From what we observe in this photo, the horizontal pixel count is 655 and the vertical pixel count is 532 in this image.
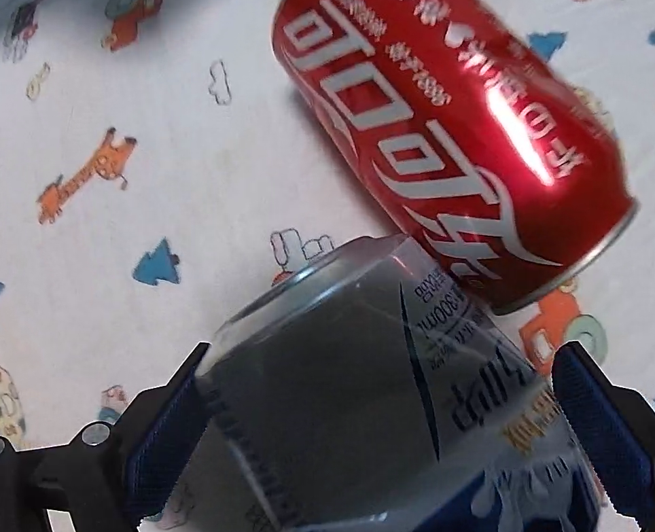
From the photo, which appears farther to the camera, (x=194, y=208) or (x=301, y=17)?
(x=194, y=208)

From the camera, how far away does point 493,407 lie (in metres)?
0.088

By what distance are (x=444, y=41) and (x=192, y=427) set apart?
0.364 feet

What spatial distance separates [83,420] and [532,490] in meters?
0.148

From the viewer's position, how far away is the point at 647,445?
5.9 centimetres

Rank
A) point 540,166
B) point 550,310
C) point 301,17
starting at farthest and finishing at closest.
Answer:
point 550,310
point 301,17
point 540,166

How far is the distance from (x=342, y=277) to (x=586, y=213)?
5.4cm

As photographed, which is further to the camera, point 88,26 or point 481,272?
point 88,26

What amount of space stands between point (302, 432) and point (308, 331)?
2.1cm

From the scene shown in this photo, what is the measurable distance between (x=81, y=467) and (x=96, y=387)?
0.079 metres

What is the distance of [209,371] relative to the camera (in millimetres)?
82

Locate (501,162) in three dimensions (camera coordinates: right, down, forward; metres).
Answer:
(0.036, -0.022, 0.080)

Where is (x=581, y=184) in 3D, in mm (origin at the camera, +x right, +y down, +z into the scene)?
(54, -17, 76)

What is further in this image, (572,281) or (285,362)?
(572,281)

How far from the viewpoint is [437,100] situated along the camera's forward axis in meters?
0.085

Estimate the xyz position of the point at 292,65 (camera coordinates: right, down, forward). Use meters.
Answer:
(-0.012, -0.059, 0.114)

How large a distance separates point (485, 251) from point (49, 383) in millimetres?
160

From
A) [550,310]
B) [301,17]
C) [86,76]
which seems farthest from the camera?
[86,76]

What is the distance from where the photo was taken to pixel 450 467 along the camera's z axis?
8.1cm

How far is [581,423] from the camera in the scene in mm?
84

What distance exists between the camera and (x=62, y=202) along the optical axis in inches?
5.75

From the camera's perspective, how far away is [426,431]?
8.1 centimetres

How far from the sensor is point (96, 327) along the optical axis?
0.137 meters
